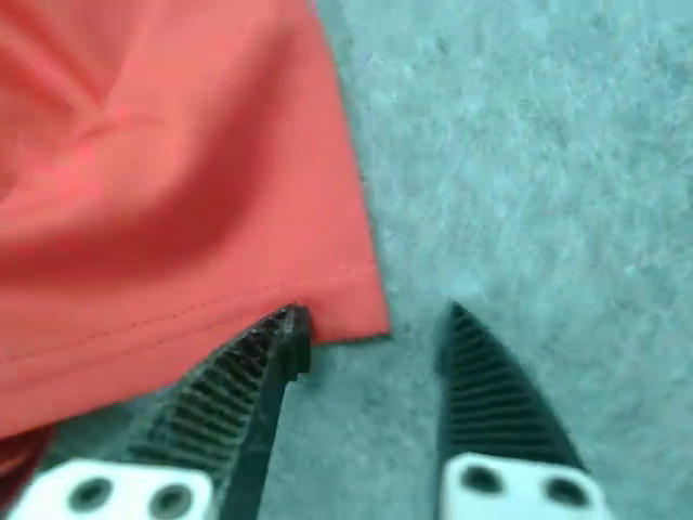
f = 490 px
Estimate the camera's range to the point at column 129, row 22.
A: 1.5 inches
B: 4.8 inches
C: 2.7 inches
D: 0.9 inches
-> B: 4.8 inches
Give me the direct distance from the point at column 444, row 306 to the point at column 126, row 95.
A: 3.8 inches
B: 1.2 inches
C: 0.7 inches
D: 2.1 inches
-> A: 3.8 inches
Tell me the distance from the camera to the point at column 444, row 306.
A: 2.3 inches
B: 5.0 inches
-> B: 5.0 inches
